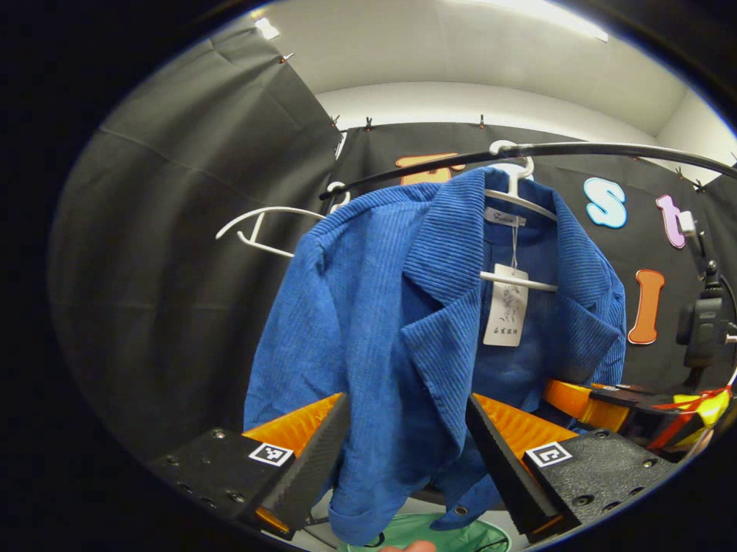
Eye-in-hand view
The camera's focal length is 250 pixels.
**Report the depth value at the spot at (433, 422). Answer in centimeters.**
17.6 centimeters

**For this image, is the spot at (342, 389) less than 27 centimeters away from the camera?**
yes

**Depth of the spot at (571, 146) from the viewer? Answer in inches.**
6.1 inches

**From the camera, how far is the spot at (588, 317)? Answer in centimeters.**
13.4 centimeters

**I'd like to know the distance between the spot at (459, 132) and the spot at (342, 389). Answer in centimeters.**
106.8 centimeters

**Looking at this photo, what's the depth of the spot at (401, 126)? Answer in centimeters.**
91.3 centimeters

